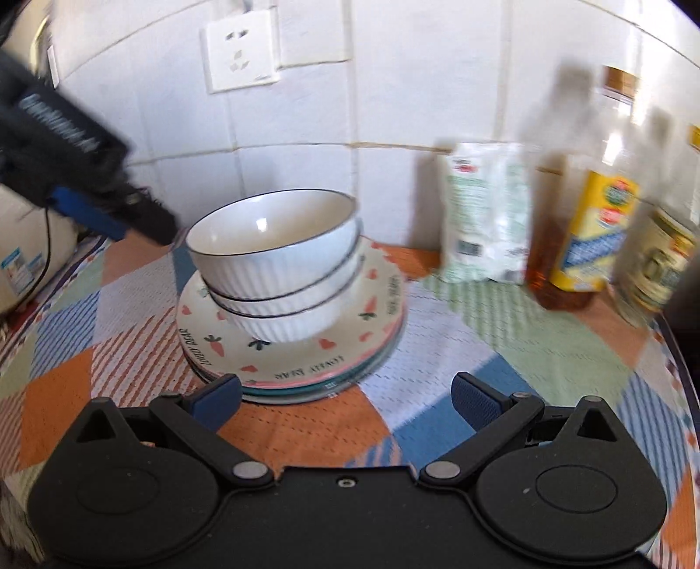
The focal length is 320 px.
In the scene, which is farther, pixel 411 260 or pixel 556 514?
pixel 411 260

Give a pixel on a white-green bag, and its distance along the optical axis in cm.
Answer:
(486, 218), 28.2 cm

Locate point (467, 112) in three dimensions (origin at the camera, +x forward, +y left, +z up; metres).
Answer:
(0.264, -0.119, 0.186)

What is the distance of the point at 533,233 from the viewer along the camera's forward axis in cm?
30.9

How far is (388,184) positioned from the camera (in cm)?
34.3

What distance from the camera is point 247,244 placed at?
9.31 inches

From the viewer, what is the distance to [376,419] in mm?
227

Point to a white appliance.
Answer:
(22, 258)

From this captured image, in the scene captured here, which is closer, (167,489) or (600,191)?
(167,489)

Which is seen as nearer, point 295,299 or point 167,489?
point 167,489

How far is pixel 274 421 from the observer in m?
0.229

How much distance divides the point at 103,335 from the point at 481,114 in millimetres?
471

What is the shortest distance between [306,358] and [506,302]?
0.701ft

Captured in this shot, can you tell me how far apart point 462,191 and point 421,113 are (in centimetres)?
9.1

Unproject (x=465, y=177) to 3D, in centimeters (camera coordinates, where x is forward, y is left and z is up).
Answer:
(27.7, -11.2, 11.8)

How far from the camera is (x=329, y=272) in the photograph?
19.5cm

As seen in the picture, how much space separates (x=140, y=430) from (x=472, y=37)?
0.358 metres

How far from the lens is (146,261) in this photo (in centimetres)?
39.5

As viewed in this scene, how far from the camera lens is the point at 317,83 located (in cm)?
27.9
